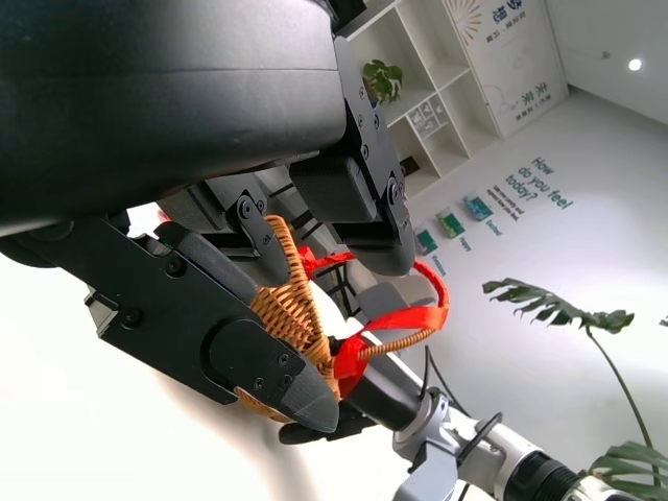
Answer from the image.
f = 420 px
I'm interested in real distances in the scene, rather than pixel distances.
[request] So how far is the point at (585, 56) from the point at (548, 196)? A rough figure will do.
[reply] In the real scene, the point at (585, 56) and the point at (548, 196) are separated by 1.2 m, point to point.
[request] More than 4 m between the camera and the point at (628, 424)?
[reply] No
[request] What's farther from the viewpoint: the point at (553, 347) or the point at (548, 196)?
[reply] Between the point at (553, 347) and the point at (548, 196), the more distant from the lens is the point at (548, 196).
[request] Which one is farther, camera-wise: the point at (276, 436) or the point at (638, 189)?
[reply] In terms of distance to the camera, between the point at (276, 436) and the point at (638, 189) the larger belongs to the point at (638, 189).
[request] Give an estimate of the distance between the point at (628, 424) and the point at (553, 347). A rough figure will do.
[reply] From the point at (628, 424) to the point at (553, 347) it is 0.6 m.
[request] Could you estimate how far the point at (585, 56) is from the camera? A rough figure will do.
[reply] Seen from the camera, the point at (585, 56) lies at a depth of 3.2 m.
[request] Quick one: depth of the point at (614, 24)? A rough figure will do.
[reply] The range from the camera to the point at (614, 24) is 2.8 m.
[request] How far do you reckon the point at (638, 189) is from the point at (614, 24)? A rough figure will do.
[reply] The straight-line distance between the point at (638, 189) and the point at (614, 24) is 1.1 m.
